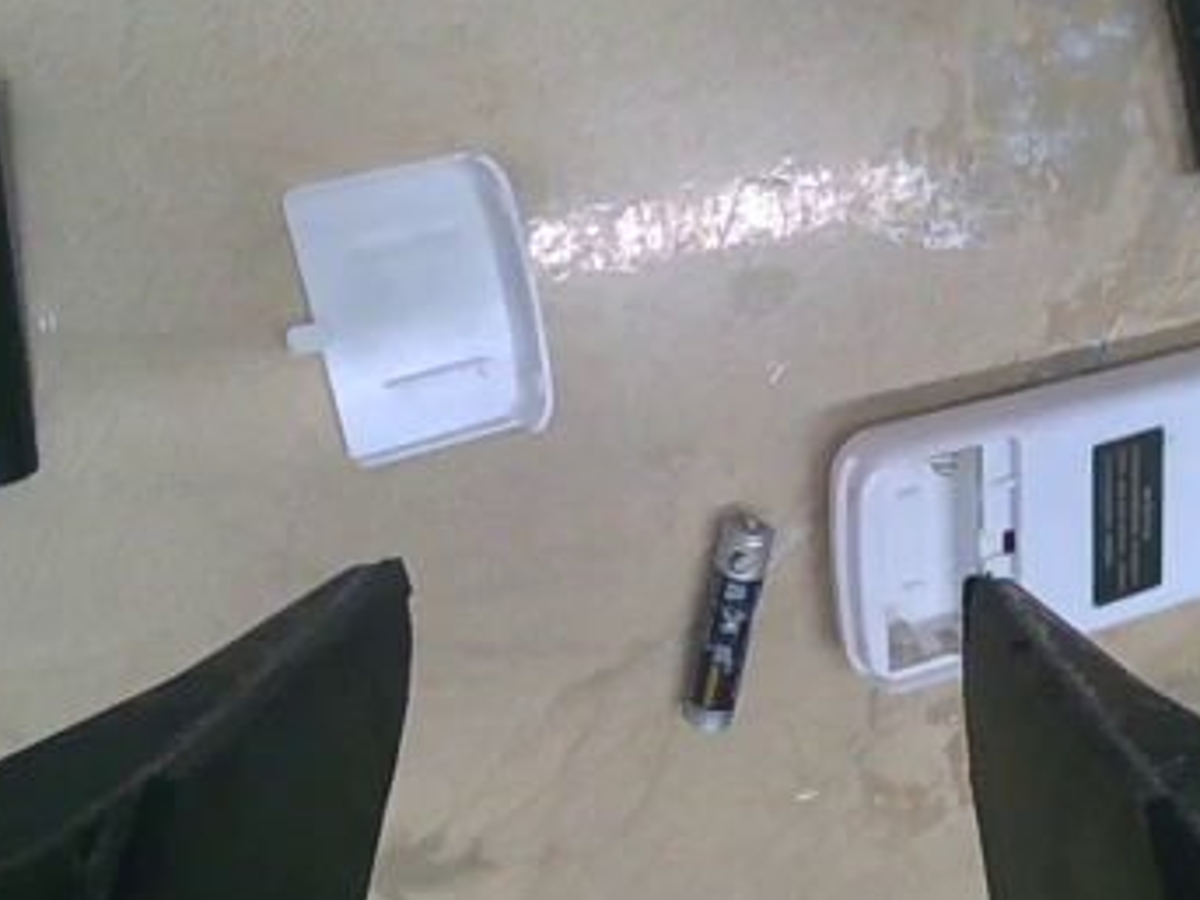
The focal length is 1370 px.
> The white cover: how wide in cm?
4
